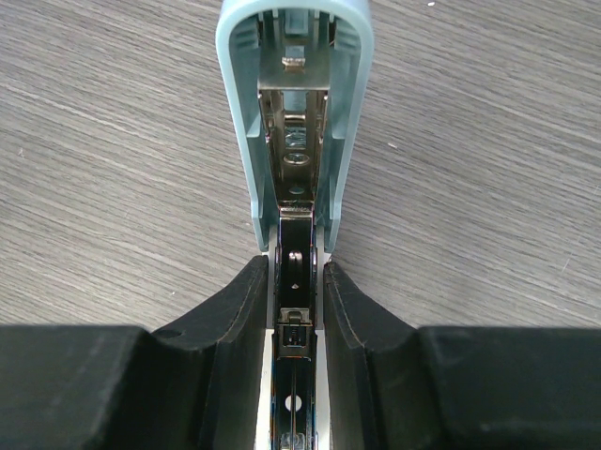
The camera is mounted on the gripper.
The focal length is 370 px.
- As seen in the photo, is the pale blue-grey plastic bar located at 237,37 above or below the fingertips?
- above
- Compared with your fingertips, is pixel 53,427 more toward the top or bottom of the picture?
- bottom
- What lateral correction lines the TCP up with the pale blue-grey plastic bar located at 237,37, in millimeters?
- 10 millimeters left
